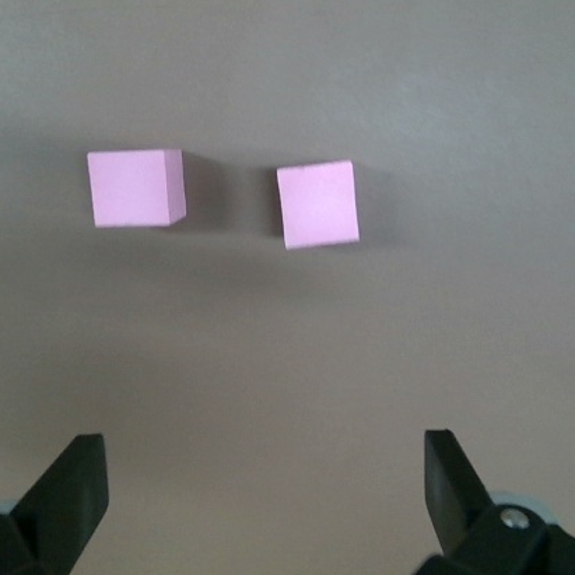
The gap from the gripper tips to the light purple block at [136, 183] is around 0.309 m.
In the left-right direction, the light pink block at [316, 190] is displaced from the claw by 0.025 m to the right.
For pointing at the light pink block at [316, 190], the required shift in the wrist image is up.
Measured along the approach axis, the fingertips are short of the light pink block at [316, 190] by 0.279 m.
